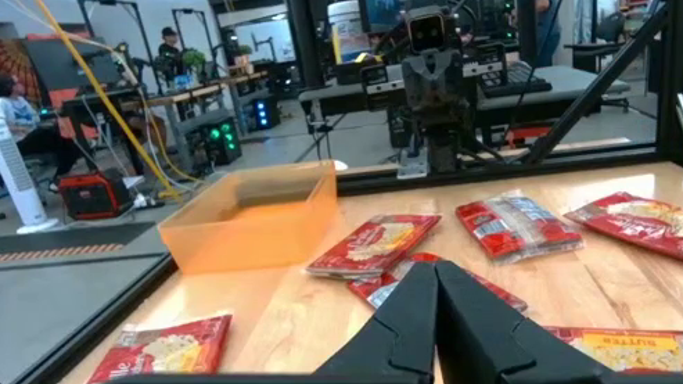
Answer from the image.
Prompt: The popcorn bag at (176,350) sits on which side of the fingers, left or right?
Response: Left

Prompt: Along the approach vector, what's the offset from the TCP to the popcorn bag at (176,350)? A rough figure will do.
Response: 24 centimeters

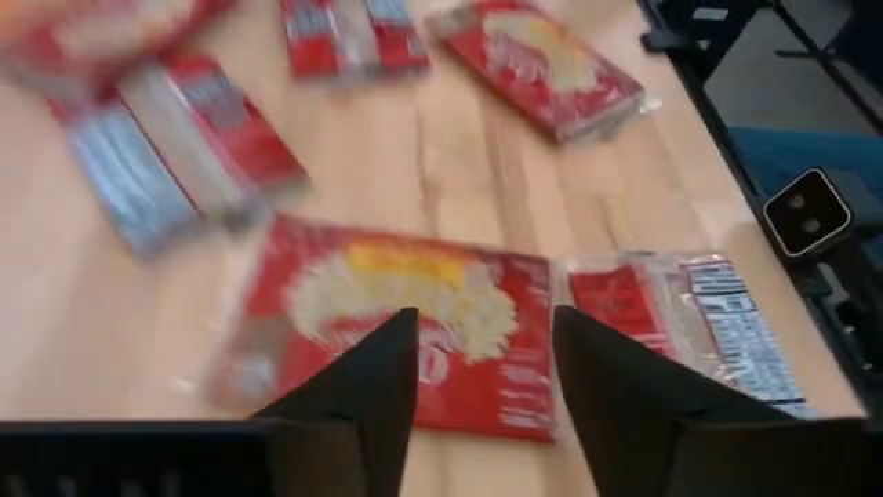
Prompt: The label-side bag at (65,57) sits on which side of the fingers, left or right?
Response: Left

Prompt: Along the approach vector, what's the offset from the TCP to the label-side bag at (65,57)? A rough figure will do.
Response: 23 centimeters

